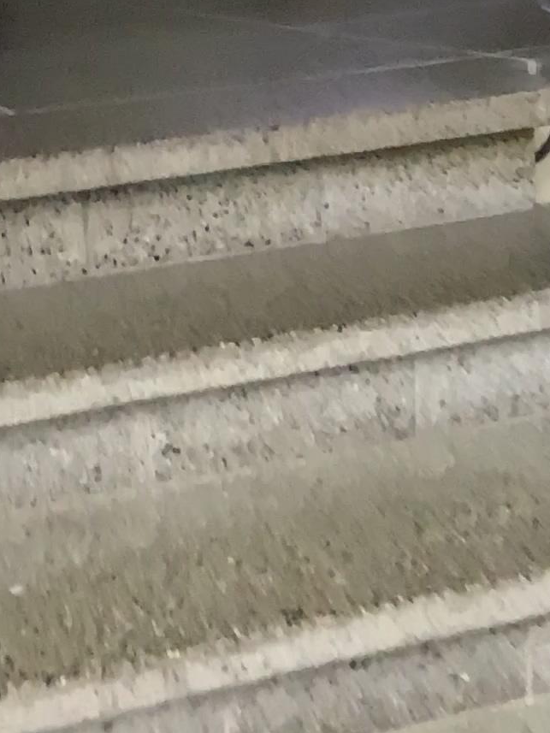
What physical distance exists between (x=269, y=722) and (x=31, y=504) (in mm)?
358

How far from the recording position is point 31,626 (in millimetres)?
1249

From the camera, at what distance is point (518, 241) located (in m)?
1.69

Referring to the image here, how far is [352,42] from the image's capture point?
2342 millimetres

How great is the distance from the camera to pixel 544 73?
2069 mm

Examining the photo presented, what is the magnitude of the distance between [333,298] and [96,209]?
323mm

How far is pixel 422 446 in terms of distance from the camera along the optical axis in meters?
1.54

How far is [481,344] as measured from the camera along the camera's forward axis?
1.52m

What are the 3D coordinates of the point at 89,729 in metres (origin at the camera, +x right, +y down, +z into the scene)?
(-0.16, 0.32, 1.22)

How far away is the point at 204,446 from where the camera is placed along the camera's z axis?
4.89 ft

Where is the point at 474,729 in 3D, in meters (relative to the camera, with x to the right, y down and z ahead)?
(0.19, 0.35, 1.33)

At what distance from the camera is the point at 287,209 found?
69.2 inches

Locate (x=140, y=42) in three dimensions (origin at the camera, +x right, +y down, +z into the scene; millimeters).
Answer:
(-255, -615, 2575)

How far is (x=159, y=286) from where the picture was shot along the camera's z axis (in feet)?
5.42
